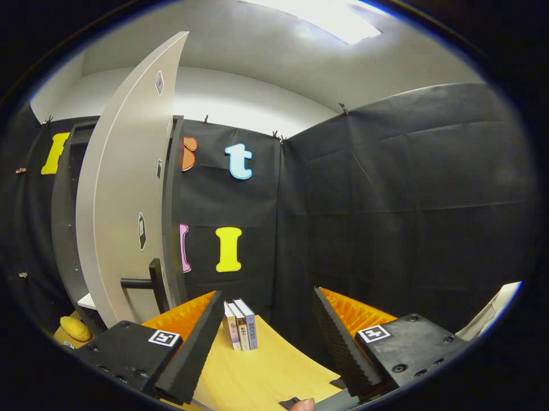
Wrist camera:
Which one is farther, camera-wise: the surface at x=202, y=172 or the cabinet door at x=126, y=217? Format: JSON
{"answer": "surface at x=202, y=172"}

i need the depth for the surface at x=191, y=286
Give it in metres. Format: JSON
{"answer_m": 0.950}

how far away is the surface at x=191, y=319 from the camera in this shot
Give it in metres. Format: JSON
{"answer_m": 0.085}

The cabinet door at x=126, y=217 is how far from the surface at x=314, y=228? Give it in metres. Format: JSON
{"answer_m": 0.949}

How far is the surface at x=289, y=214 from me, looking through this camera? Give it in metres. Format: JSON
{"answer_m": 1.212}

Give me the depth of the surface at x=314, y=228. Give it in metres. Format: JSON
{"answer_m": 1.003}

